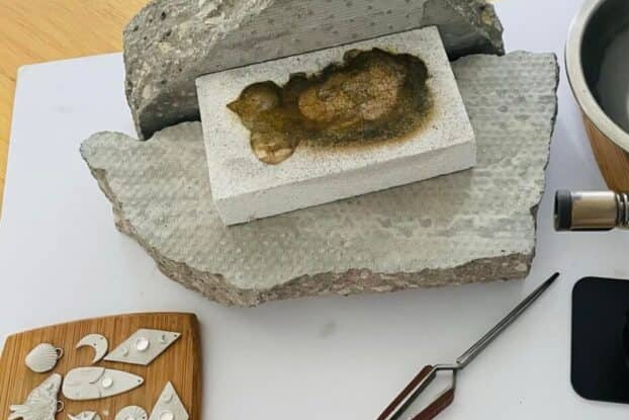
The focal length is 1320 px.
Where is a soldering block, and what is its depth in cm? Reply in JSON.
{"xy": [336, 123], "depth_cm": 63.5}
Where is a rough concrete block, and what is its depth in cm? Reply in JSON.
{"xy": [352, 226], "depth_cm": 64.2}
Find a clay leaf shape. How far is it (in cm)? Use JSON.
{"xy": [97, 383], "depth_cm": 64.2}
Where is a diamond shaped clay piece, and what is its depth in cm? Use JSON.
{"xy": [168, 419], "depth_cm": 63.2}
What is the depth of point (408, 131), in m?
0.631
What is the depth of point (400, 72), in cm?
64.5
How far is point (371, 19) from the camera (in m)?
0.644
